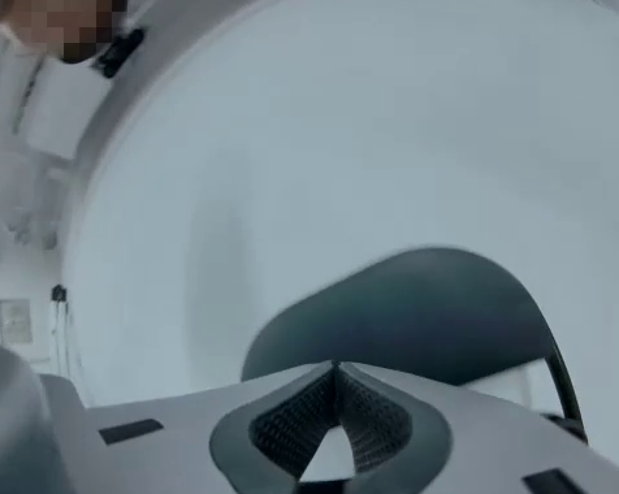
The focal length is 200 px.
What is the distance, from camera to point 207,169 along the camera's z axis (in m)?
0.419

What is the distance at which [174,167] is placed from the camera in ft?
1.569

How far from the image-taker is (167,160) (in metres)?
0.504

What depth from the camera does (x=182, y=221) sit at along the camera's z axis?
0.425 m

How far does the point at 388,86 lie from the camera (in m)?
0.300

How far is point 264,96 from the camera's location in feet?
1.304
